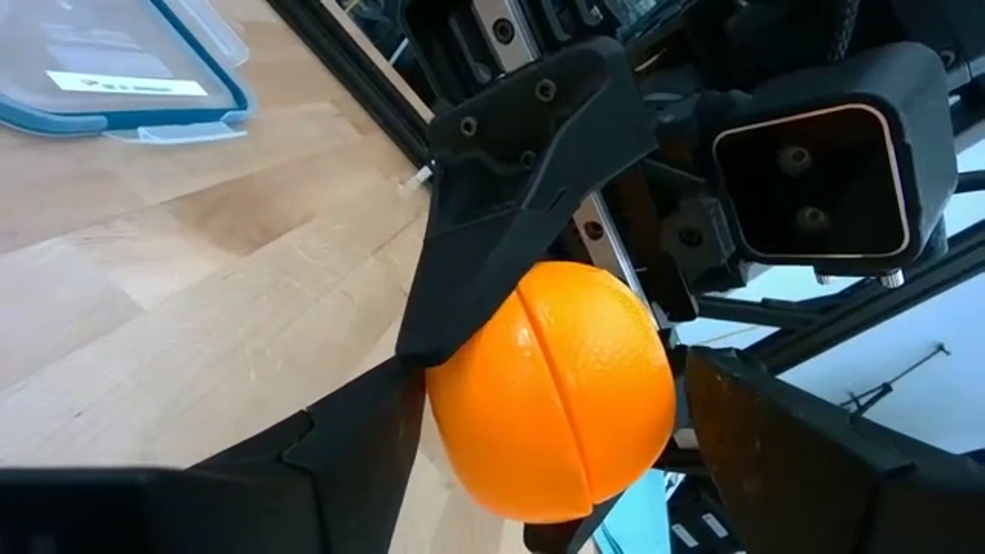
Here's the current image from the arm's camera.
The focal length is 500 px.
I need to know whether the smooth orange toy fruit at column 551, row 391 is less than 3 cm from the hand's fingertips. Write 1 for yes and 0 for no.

1

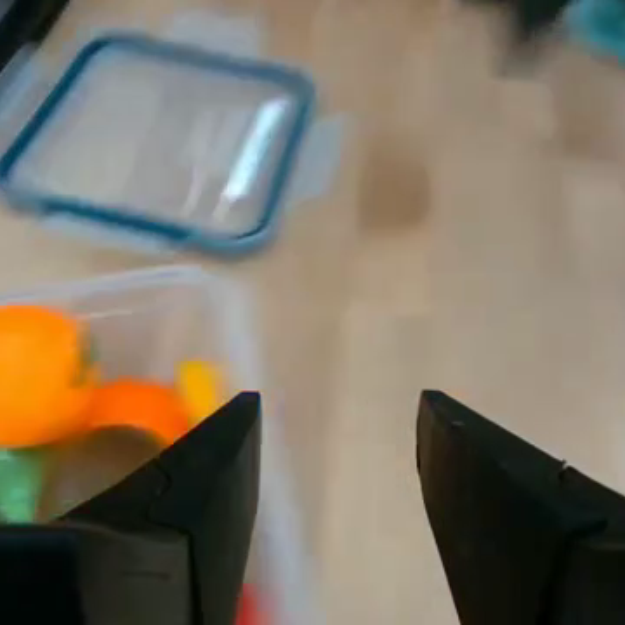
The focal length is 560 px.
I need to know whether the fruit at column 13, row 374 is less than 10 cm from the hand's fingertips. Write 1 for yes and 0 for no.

0

